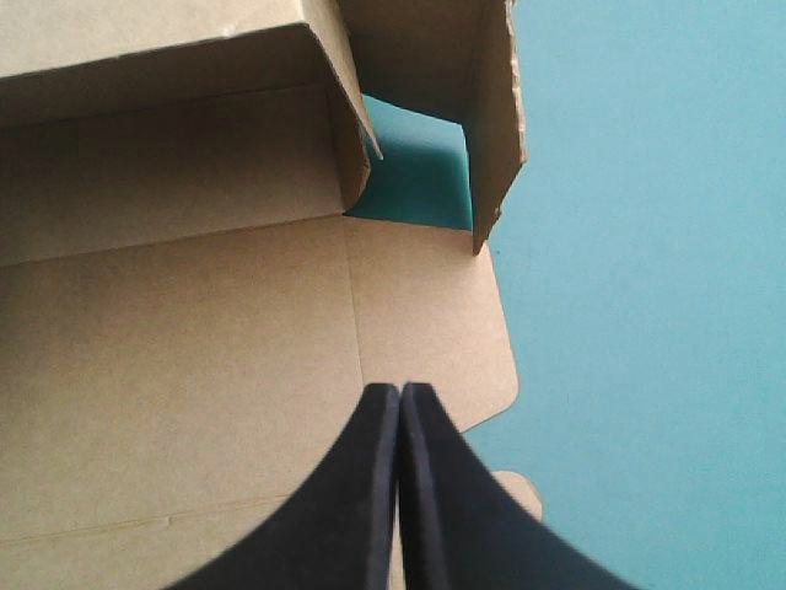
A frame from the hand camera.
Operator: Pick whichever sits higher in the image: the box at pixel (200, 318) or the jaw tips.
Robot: In the image, the box at pixel (200, 318) appears higher than the jaw tips.
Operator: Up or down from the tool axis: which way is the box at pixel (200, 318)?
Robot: The gripper should go down.
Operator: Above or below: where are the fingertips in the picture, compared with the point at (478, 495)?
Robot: The fingertips appear above the point at (478, 495) in the picture.
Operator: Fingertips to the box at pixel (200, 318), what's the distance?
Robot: My estimate: 307 millimeters.
